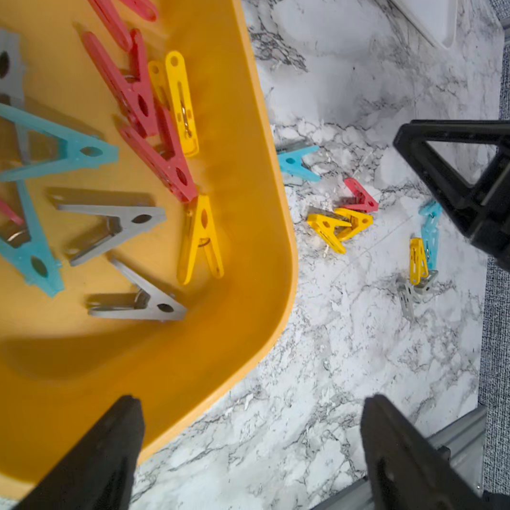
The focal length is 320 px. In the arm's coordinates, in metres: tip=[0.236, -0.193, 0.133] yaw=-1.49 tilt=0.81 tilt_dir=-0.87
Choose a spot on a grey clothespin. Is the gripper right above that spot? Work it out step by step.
Grey clothespin: at (155, 305)
Spot straight below the gripper: (117, 318)
Error right in the picture: about 0.020 m
Error up in the picture: about 0.004 m
Picture right, in the arm's axes = (cos(yaw), sin(yaw)) = (cos(-1.49), sin(-1.49)) = (0.081, -0.997)
Picture up, in the arm's axes = (-sin(yaw), cos(yaw)) = (0.997, 0.081)
Move = error right * picture right + error up * picture up = 0.020 * (0.081, -0.997) + 0.004 * (0.997, 0.081) = (0.006, -0.020) m
Goal = tip + move = (0.236, -0.193) + (0.006, -0.020) = (0.242, -0.213) m
Distance to move = sqrt(0.006^2 + (-0.020)^2) = 0.021 m
Lined up (within 0.02 m)? 0.021 >= 0.02, so no
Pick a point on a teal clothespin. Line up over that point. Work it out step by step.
Teal clothespin: at (85, 151)
Spot straight below the gripper: (117, 318)
Error right in the picture: about -0.015 m
Error up in the picture: about 0.084 m
Picture right, in the arm's axes = (cos(yaw), sin(yaw)) = (cos(-1.49), sin(-1.49)) = (0.081, -0.997)
Picture up, in the arm's axes = (-sin(yaw), cos(yaw)) = (0.997, 0.081)
Move = error right * picture right + error up * picture up = -0.015 * (0.081, -0.997) + 0.084 * (0.997, 0.081) = (0.083, 0.022) m
Goal = tip + move = (0.236, -0.193) + (0.083, 0.022) = (0.319, -0.171) m
Distance to move = sqrt(0.083^2 + 0.022^2) = 0.086 m
Already lined up (within 0.02 m)? 0.086 >= 0.02, so no
